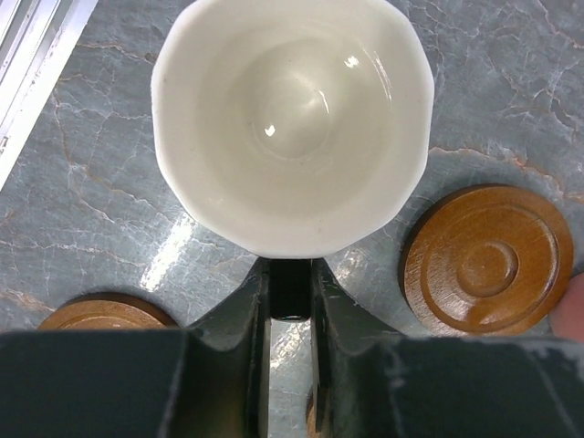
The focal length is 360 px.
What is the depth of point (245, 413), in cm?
5.5
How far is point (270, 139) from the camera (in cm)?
14.0
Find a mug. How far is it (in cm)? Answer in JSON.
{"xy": [293, 105], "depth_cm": 13.7}
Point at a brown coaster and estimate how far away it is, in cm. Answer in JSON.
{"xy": [487, 255], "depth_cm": 23.1}
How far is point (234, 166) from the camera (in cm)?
12.9
